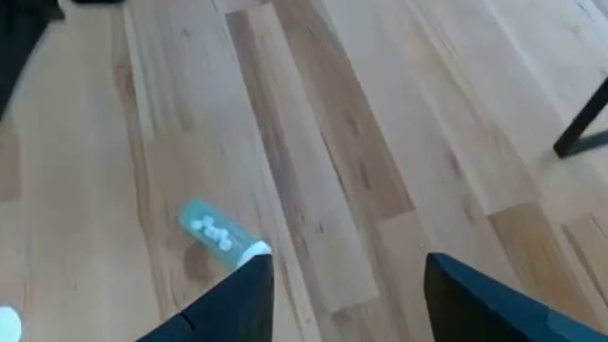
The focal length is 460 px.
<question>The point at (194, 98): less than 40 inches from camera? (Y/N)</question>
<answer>Y</answer>
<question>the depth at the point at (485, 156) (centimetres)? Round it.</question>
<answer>33 centimetres</answer>
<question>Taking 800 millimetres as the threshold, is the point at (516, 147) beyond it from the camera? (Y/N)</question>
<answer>N</answer>
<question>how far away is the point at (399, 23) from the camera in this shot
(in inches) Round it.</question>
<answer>16 inches</answer>
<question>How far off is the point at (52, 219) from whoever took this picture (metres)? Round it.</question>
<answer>0.33 metres</answer>
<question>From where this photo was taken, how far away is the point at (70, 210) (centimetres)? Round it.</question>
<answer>33 centimetres</answer>
